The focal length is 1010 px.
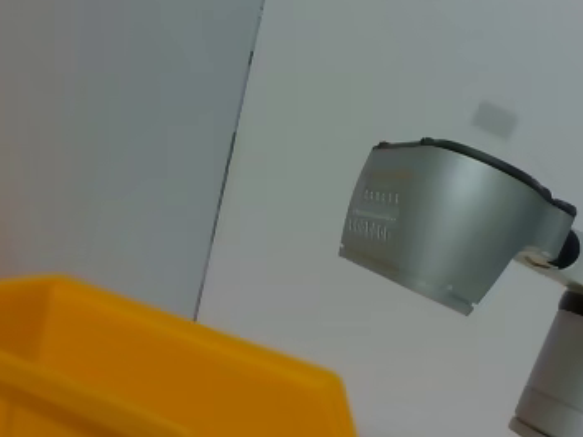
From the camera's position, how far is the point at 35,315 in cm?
56.0

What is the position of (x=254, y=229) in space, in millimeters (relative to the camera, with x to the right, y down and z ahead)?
(-30, 9, 814)

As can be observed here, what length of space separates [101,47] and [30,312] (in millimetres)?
164

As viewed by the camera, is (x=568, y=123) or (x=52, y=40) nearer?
(x=52, y=40)

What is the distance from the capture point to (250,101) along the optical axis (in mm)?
806

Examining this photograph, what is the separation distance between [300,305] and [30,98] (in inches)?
12.88

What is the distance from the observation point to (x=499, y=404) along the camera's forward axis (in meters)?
0.762

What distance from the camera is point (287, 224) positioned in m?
0.804

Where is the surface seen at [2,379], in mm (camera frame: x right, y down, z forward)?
(-120, 67, 420)

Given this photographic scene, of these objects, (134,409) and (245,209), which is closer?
(134,409)

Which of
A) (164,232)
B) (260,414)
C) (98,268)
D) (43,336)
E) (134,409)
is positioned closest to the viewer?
(134,409)

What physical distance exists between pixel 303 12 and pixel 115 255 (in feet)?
0.822

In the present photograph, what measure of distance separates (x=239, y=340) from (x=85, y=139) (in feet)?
0.555

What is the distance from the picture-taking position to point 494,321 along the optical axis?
0.758m

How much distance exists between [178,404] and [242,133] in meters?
0.324

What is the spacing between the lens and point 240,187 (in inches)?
32.06

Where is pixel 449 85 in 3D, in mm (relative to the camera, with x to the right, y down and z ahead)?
(118, -100, 754)

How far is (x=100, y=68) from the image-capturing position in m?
0.605

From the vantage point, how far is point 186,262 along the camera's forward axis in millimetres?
789

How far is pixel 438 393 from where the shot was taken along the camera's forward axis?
776 mm

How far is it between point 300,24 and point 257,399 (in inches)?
14.47

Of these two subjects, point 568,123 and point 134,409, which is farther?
point 568,123

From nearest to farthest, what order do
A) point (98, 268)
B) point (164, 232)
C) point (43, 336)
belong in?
point (43, 336)
point (98, 268)
point (164, 232)
